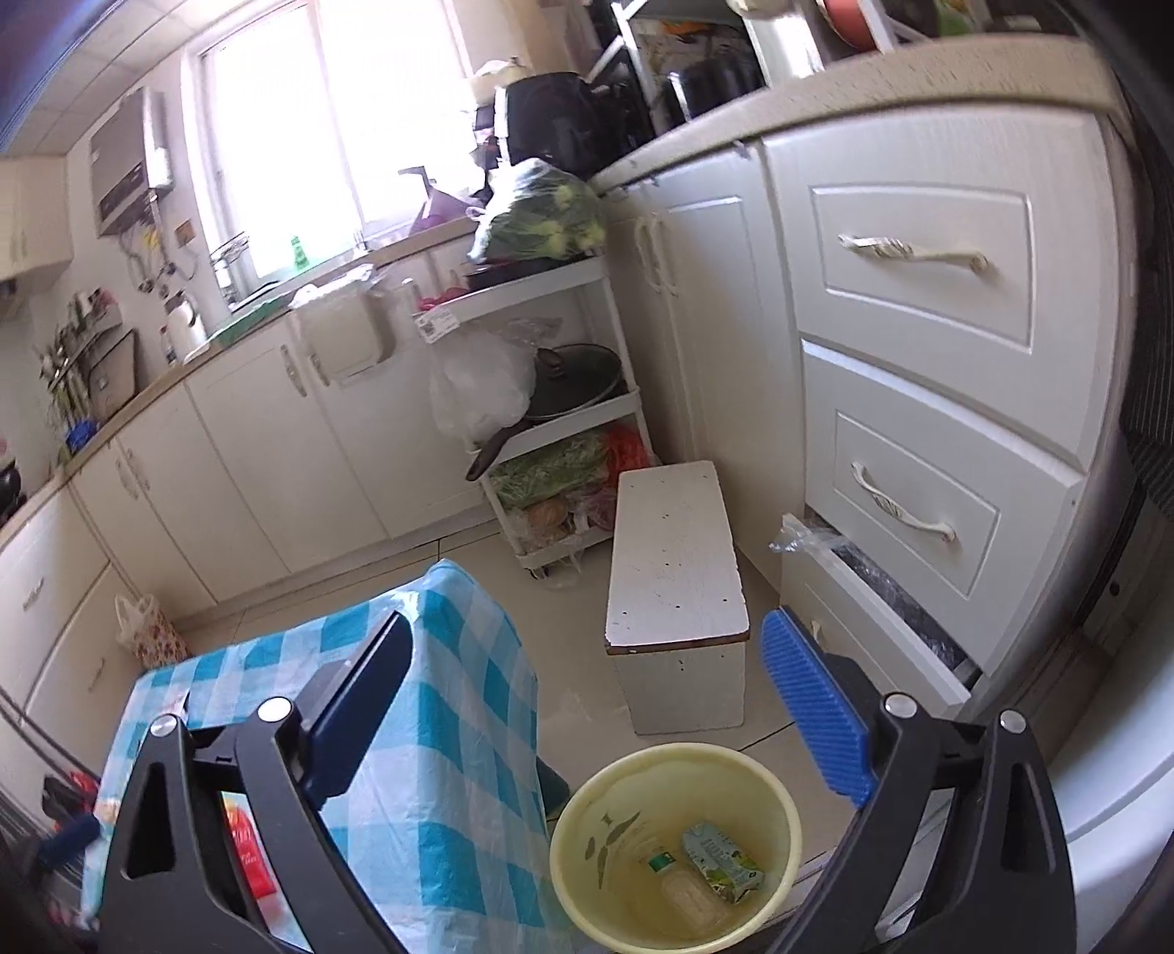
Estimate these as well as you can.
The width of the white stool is 165 millimetres.
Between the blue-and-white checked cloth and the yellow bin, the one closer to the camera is the blue-and-white checked cloth.
